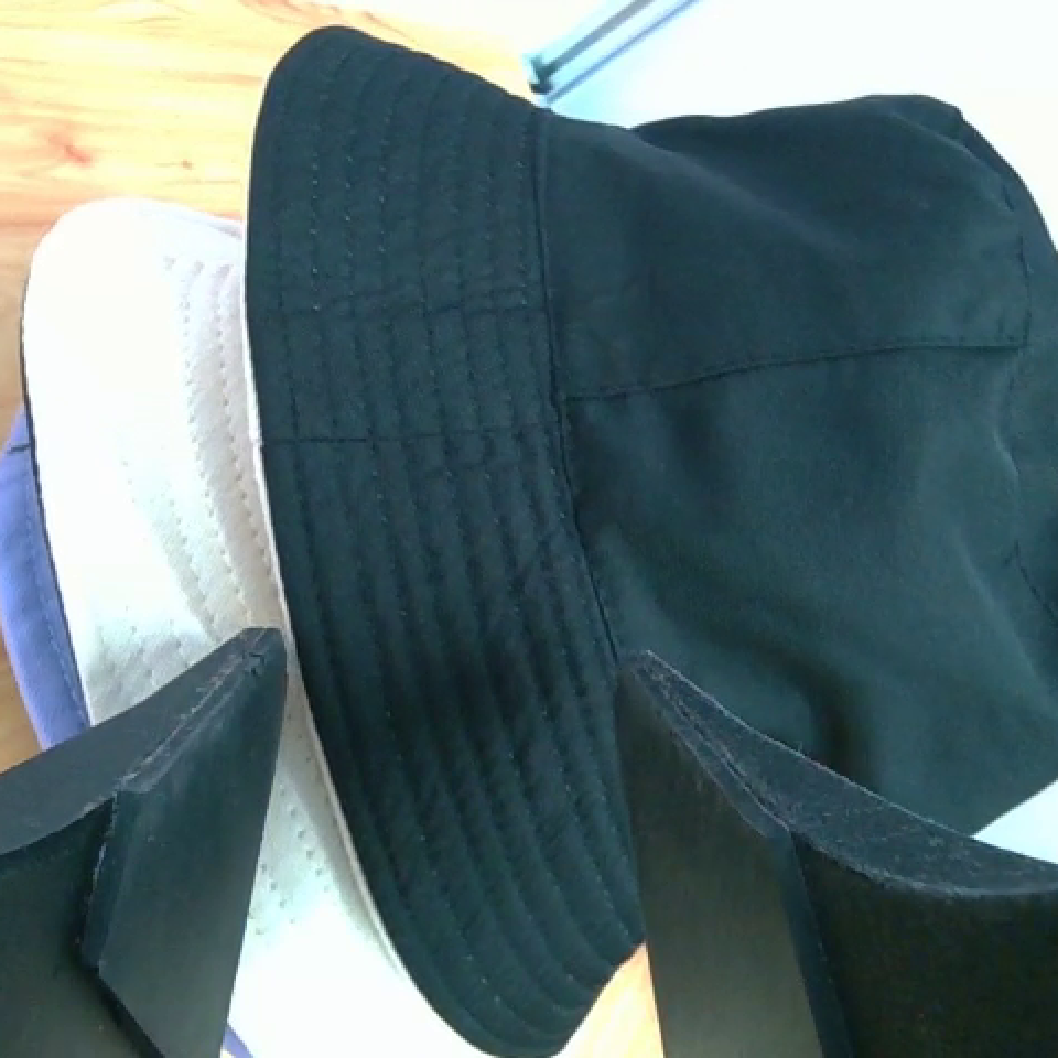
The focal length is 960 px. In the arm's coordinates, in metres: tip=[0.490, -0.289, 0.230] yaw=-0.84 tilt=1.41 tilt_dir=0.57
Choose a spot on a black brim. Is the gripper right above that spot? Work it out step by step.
Black brim: at (457, 660)
Where the gripper would land: (410, 669)
Offset right in the picture ≈ 0.007 m
Offset up in the picture ≈ 0.003 m
Picture right, in the arm's axes = (cos(yaw), sin(yaw)) = (cos(-0.84), sin(-0.84)) = (0.667, -0.745)
Picture up, in the arm's axes = (-sin(yaw), cos(yaw)) = (0.745, 0.667)
Move = offset right × picture right + offset up × picture up = 0.007 × (0.667, -0.745) + 0.003 × (0.745, 0.667) = (0.007, -0.003) m
Goal = tip + move = (0.490, -0.289) + (0.007, -0.003) = (0.497, -0.292) m
Distance to move = √(0.007² + (-0.003)²) = 0.008 m
Lined up (within 0.02 m)? 0.008 < 0.02, so yes
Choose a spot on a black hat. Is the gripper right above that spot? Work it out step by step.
Black hat: at (691, 413)
Where the gripper would land: (410, 669)
Offset right in the picture ≈ 0.027 m
Offset up in the picture ≈ 0.044 m
Picture right, in the arm's axes = (cos(yaw), sin(yaw)) = (cos(-0.84), sin(-0.84)) = (0.667, -0.745)
Picture up, in the arm's axes = (-sin(yaw), cos(yaw)) = (0.745, 0.667)
Move = offset right × picture right + offset up × picture up = 0.027 × (0.667, -0.745) + 0.044 × (0.745, 0.667) = (0.051, 0.009) m
Goal = tip + move = (0.490, -0.289) + (0.051, 0.009) = (0.541, -0.280) m
Distance to move = √(0.051² + 0.009²) = 0.052 m
Lined up (within 0.02 m)? 0.052 ≥ 0.02, so no
